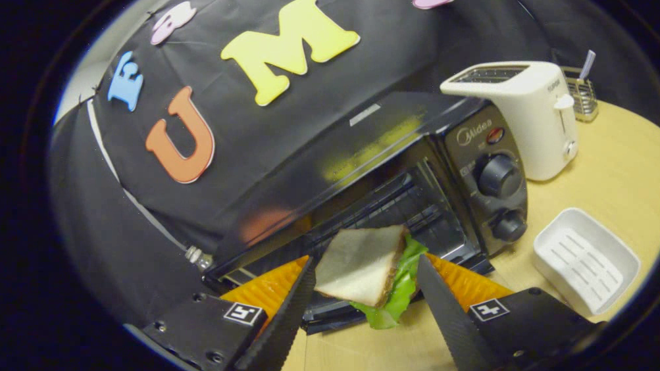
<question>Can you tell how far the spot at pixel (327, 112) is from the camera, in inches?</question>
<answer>The depth is 20.9 inches.</answer>
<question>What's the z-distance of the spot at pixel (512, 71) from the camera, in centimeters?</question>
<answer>Close to 17.1 centimeters.</answer>
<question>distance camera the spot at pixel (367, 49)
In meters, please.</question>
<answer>Depth: 0.443 meters.</answer>
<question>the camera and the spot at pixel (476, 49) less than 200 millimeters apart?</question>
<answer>no</answer>
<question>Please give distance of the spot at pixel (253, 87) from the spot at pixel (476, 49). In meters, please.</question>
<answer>It's about 0.671 meters.</answer>
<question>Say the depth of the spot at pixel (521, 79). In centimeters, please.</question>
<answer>Roughly 13.2 centimeters.</answer>
